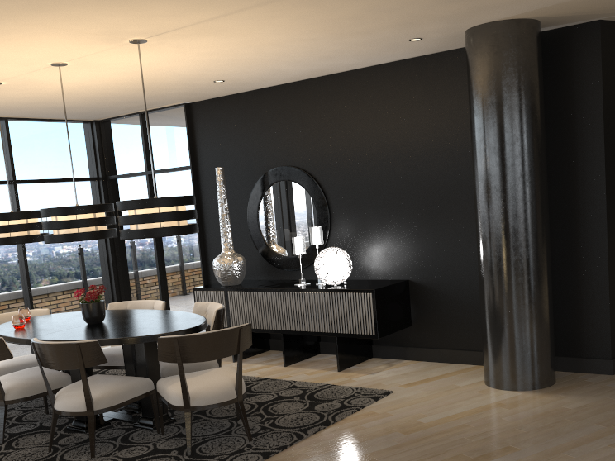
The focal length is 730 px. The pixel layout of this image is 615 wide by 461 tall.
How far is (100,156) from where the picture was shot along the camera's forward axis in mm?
9053

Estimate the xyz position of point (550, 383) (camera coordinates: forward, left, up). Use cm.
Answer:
(550, -187, -118)

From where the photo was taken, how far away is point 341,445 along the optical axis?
459cm

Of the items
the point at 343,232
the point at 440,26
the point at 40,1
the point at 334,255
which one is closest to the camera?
the point at 40,1

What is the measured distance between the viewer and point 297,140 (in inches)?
290

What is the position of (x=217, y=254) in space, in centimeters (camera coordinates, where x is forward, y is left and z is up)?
(818, 100, -27)

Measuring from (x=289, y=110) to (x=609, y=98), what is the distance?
10.0 feet

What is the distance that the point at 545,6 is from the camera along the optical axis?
5.01m

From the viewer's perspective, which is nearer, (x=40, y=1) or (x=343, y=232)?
(x=40, y=1)

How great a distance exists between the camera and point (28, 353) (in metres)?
8.27

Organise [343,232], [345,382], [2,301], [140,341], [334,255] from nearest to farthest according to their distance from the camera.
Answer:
[140,341], [345,382], [334,255], [343,232], [2,301]

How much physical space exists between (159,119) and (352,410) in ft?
15.1

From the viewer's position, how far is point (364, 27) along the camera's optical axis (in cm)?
522

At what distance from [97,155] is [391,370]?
4.72 metres

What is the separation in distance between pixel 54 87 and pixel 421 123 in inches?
128

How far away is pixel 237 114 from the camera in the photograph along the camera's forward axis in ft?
25.6

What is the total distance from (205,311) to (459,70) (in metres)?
2.94

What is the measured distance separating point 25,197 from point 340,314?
4.10 m

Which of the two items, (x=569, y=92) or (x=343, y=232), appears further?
(x=343, y=232)

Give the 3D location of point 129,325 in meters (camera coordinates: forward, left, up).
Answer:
(5.38, 1.31, -0.71)

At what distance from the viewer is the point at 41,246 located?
8.49 meters

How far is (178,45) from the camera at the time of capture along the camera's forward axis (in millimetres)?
5330

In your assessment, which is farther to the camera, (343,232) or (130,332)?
(343,232)
